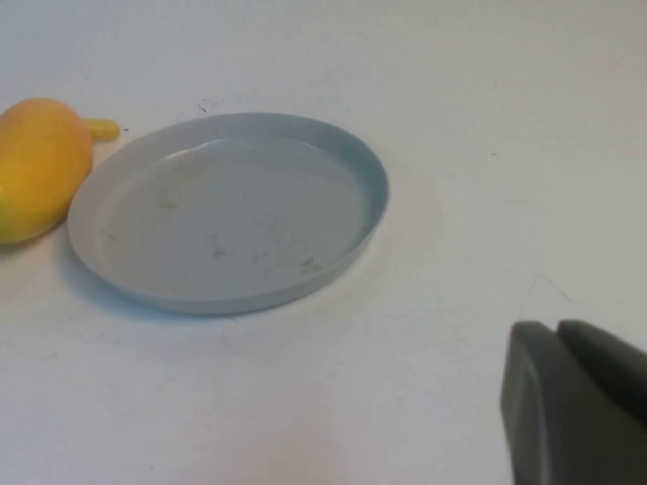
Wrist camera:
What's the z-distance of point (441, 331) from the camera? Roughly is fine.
Roughly 0.30 m from the viewpoint.
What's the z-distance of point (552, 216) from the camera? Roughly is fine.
Roughly 0.36 m from the viewpoint.
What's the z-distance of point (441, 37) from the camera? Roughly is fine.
Roughly 0.55 m from the viewpoint.
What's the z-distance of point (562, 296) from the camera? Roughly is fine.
Roughly 0.31 m from the viewpoint.
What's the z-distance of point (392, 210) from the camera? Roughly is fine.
Roughly 0.37 m from the viewpoint.
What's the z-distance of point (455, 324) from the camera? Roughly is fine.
Roughly 0.30 m from the viewpoint.
